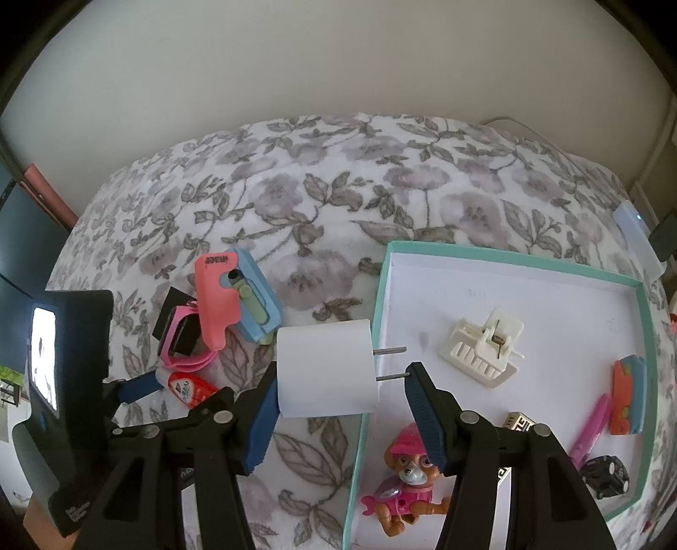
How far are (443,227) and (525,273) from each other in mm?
87

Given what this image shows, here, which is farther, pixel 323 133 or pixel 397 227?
pixel 323 133

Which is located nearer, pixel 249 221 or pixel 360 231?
pixel 360 231

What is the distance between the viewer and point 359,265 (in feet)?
0.71

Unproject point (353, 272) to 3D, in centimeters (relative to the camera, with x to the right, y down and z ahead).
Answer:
(0.9, -2.1, 21.6)

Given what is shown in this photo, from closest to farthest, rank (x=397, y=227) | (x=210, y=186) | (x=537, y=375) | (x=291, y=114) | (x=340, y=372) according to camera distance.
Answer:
1. (x=340, y=372)
2. (x=537, y=375)
3. (x=397, y=227)
4. (x=210, y=186)
5. (x=291, y=114)

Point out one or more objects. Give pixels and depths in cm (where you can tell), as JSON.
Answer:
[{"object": "pink pen", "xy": [590, 429]}, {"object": "white clip", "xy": [482, 347], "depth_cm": 13.1}, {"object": "red bottle", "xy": [190, 387], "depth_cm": 17.4}, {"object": "toy pup", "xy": [406, 478], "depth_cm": 11.8}, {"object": "white charger", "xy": [326, 368], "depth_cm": 10.5}]

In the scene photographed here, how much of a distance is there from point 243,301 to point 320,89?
14.85 inches

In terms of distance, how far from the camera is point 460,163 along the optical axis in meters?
0.26

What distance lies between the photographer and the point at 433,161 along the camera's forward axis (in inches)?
10.27

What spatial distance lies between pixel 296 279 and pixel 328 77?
34.9cm

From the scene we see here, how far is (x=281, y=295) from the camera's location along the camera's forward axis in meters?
0.22

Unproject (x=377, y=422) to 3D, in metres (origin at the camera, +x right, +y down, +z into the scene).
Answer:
(0.023, 0.086, 0.164)

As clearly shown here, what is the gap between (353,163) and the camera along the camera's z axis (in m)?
0.28

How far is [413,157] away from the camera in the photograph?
10.52 inches

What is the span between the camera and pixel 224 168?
1.056 feet

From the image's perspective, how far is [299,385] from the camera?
0.10 m

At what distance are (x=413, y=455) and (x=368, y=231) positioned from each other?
0.576 feet
